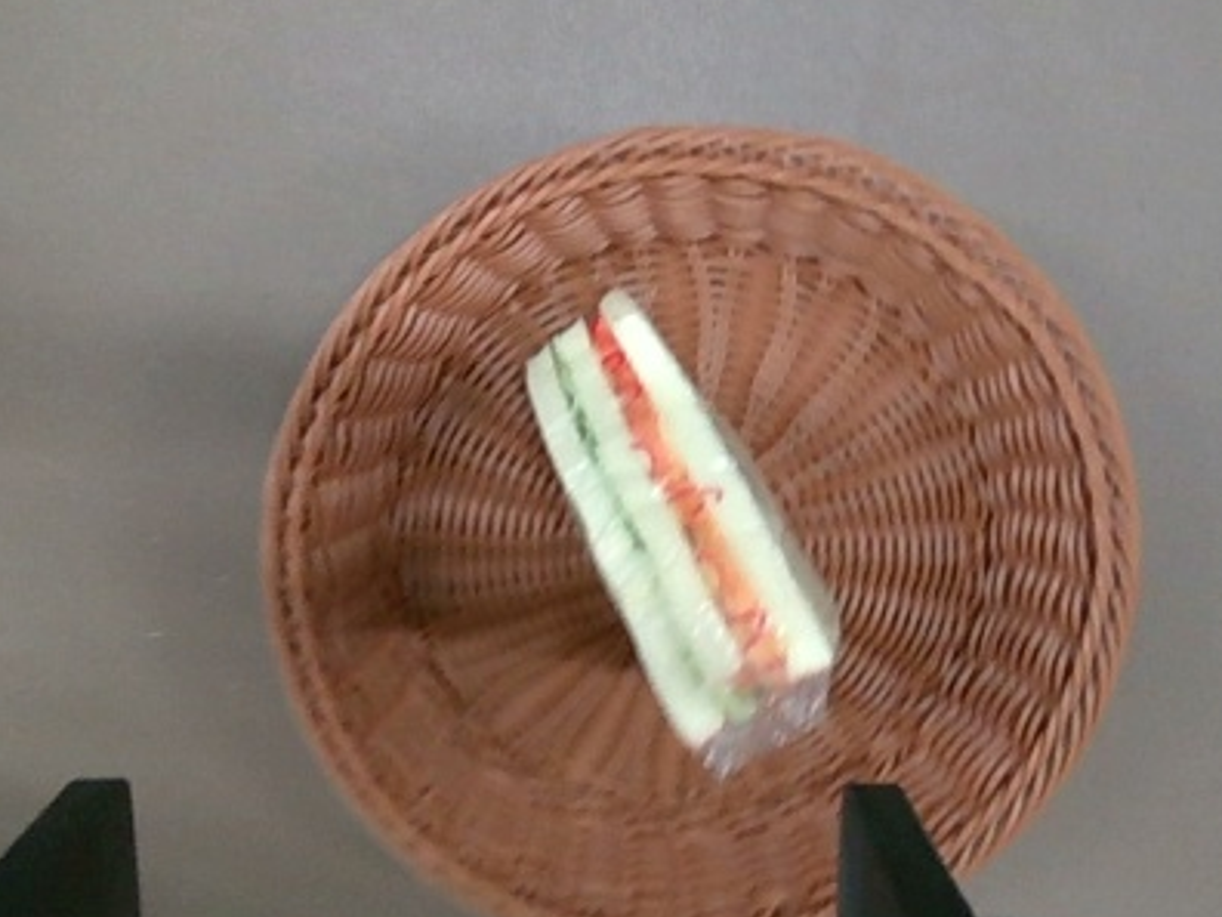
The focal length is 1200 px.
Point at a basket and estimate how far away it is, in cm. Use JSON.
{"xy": [427, 680], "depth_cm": 44.9}
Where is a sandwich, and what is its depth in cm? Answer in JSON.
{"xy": [674, 529], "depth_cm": 35.6}
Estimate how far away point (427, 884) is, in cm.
48.3
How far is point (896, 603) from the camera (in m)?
0.443
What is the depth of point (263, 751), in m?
0.473
